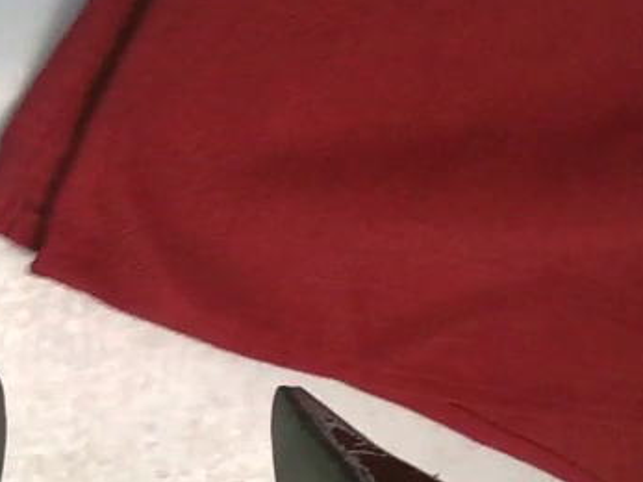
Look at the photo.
What's the camera's distance to point 238,367?
A. 0.918 metres
B. 0.235 metres
C. 0.583 metres
D. 0.370 metres
=> B. 0.235 metres
i need the depth for point 491,219
A. 0.565 metres
B. 0.266 metres
C. 1.199 metres
=> B. 0.266 metres
Can you tell if point 451,380 is closer to the camera than point 156,379?
A. No
B. Yes
=> A. No
